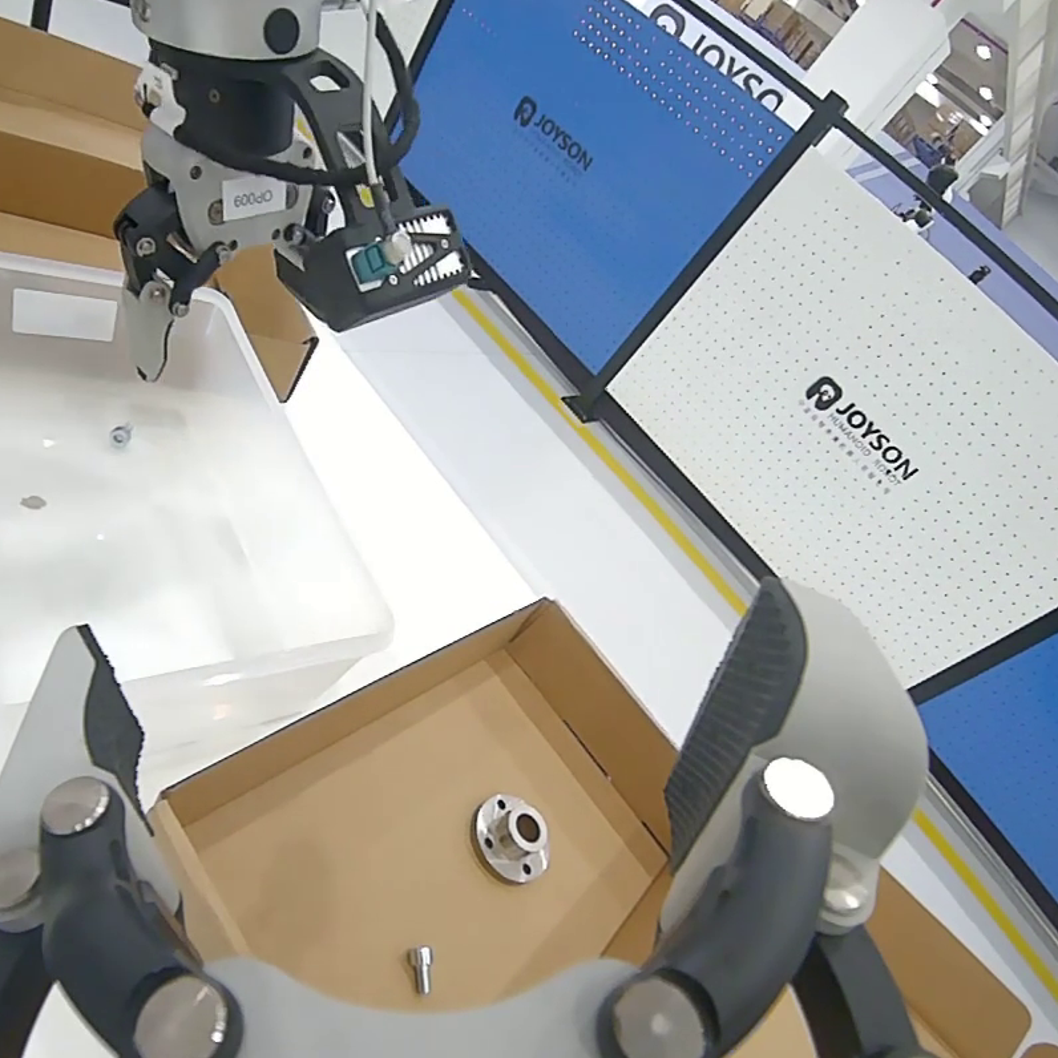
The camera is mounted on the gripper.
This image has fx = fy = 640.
| front-most of the round silver flange located at (508,834), the short silver pin located at (418,968) | The short silver pin. |
| the short silver pin located at (418,968) → the round silver flange located at (508,834) length | 9 cm. |
| width across the round silver flange located at (508,834) | 5 cm. |
